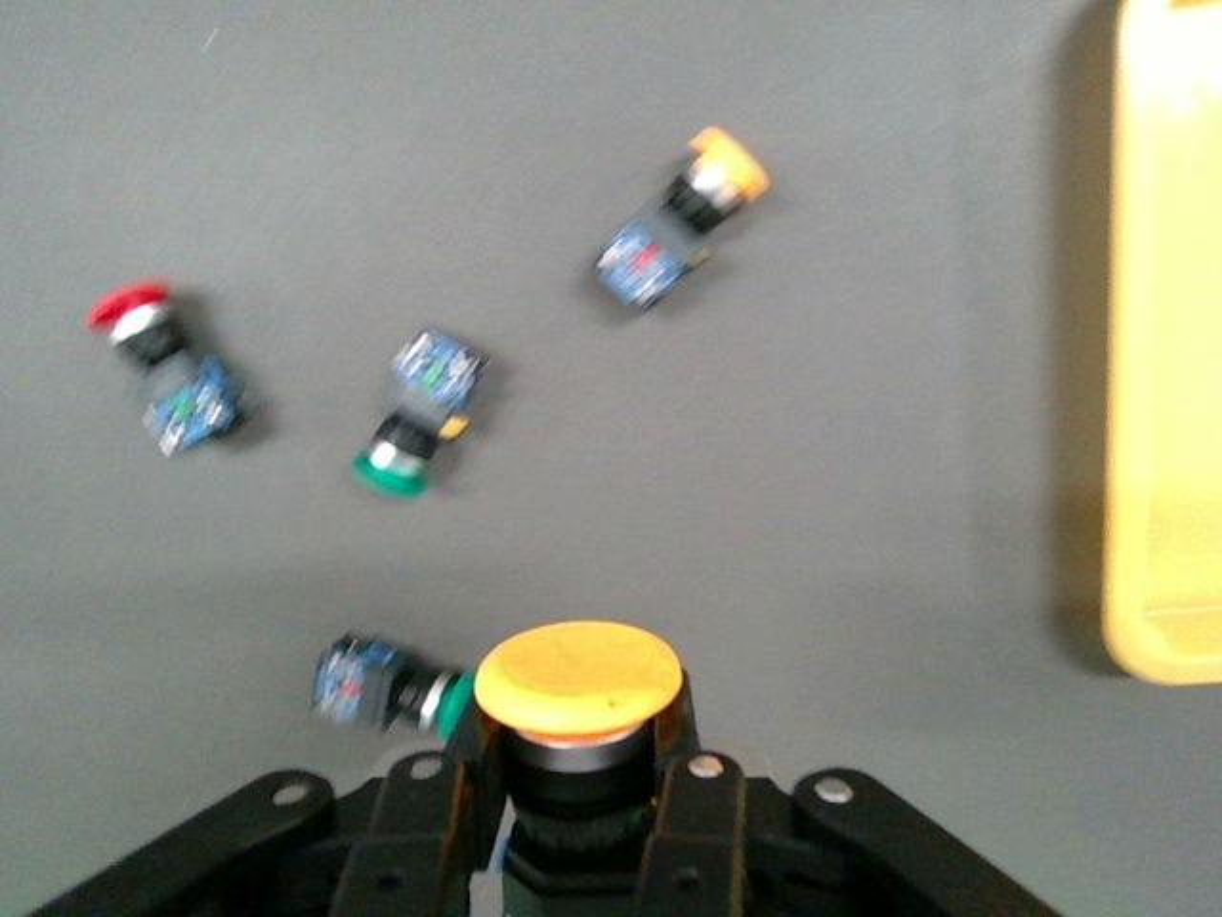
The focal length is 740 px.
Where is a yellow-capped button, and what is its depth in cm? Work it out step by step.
Location: (577, 688)
Opposite edges: (474, 683), (682, 683)
Size in the image = 682 - 474 = 208 px
Physical size ≈ 4.1 cm
Depth = focal length * physical size / size in the image = 740 * 4.1 / 208 = 14.6 cm
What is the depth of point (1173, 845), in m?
0.402
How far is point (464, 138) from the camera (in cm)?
35.2
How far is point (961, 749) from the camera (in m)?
0.398
